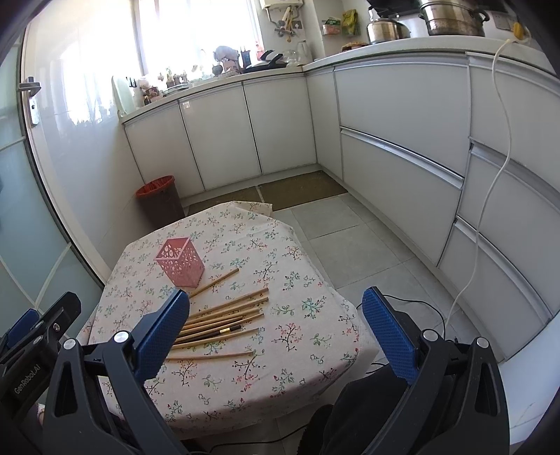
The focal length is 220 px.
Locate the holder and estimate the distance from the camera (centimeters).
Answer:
[180, 261], 42.9 centimeters

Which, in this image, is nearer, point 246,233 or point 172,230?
point 246,233

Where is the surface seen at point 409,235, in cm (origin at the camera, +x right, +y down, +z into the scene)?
(50.5, 1.5, 71.1)

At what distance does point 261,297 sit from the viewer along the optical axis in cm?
43.0

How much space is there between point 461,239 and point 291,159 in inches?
46.87

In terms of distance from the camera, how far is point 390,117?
1.963 ft

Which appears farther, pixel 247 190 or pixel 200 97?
pixel 247 190

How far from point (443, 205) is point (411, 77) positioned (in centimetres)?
39.5

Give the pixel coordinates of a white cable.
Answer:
(493, 182)

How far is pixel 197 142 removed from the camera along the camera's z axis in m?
1.215

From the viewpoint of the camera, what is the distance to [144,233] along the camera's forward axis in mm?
1134

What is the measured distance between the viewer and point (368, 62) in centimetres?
55.6

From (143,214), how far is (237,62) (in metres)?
1.347

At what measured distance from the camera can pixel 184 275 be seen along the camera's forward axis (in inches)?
18.05

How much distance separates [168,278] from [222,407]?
373 mm

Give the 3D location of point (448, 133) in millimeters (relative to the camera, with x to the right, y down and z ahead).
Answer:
(451, -256, 384)

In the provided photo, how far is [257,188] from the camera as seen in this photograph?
146.7 centimetres

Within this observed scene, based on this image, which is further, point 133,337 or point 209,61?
point 209,61

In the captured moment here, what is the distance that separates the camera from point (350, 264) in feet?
2.610
